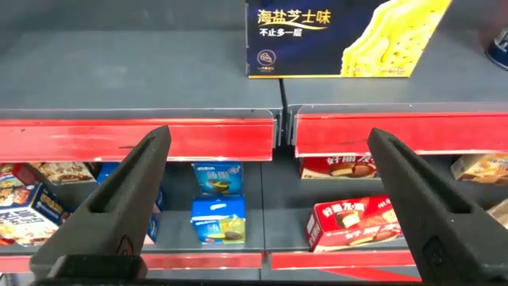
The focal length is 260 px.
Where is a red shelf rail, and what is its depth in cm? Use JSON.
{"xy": [443, 132], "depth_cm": 24.8}
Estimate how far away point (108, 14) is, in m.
0.331
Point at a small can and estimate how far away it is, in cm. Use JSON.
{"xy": [502, 58], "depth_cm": 26.2}
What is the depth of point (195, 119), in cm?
23.4
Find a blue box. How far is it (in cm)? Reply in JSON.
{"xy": [217, 219], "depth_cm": 45.1}
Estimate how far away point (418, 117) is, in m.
0.240
